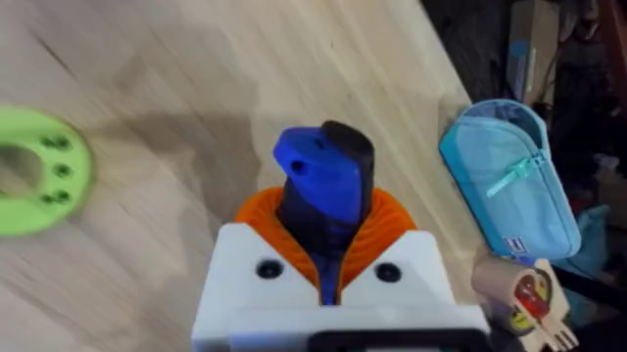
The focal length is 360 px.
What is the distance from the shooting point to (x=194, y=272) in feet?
1.042

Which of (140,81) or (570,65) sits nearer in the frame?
(140,81)

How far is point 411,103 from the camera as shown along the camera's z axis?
40.5 centimetres

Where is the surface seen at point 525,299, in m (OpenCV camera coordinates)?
(0.264, 0.164, 0.455)

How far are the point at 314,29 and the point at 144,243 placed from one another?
0.245m

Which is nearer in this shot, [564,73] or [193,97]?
[193,97]

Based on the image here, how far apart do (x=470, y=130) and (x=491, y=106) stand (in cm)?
3.7

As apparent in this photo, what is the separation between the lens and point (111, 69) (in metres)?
0.270

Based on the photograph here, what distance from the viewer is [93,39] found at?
264 millimetres

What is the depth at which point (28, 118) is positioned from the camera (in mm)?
236

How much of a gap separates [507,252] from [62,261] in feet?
1.629

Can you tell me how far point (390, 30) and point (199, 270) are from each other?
30.6 cm

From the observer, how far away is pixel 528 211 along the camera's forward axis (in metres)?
0.421

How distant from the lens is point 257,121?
326 mm

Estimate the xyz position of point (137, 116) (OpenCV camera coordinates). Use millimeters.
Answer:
(-142, -43, 282)

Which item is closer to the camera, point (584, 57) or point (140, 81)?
point (140, 81)

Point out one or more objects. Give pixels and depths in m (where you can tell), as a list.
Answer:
- light-blue pouch [509,181]: 0.400 m
- blue screwdriver [328,191]
- lime-green disc [34,170]: 0.250 m

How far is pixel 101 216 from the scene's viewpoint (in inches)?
10.98
